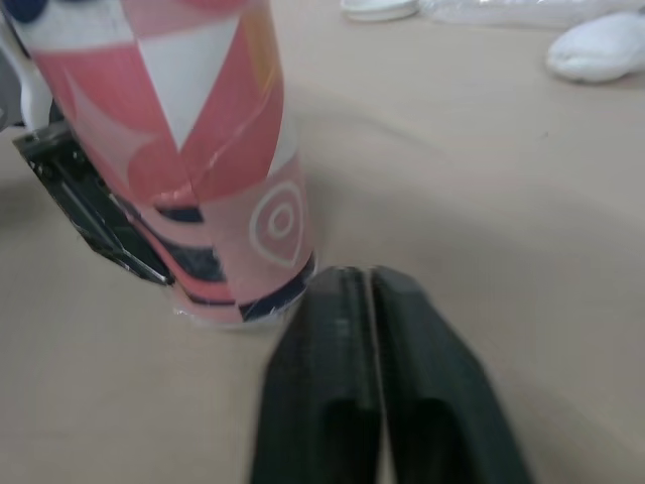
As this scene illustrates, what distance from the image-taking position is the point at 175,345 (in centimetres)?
13.7

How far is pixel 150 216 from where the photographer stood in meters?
0.109

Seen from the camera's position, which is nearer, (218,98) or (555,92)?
(218,98)

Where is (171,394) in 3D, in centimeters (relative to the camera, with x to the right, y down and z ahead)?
(-4.8, 4.8, 12.2)

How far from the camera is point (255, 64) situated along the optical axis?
0.092 m

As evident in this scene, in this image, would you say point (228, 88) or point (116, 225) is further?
point (116, 225)

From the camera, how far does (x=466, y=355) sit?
0.219ft

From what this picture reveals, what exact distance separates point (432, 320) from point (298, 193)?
0.067 meters

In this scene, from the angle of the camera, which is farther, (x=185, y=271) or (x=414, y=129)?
(x=414, y=129)

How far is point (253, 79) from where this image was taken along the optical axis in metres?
0.093

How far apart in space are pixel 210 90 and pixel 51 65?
1.34 inches

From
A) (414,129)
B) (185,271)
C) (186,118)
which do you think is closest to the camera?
(186,118)

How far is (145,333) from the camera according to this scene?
0.142 meters

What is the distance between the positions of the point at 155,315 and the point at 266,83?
0.098m

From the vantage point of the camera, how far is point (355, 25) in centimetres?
44.3

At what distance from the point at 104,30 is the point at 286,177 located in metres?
0.056

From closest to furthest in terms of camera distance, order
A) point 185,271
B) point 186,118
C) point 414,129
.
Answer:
point 186,118 → point 185,271 → point 414,129

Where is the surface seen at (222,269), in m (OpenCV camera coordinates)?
(-0.031, 0.009, 0.121)

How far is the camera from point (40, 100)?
15.6 cm

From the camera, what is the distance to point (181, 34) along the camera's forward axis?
0.259 feet

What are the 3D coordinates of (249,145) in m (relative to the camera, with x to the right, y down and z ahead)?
(-0.019, -0.024, 0.100)

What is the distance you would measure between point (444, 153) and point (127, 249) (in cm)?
16.0

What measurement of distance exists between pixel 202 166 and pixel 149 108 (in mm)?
18
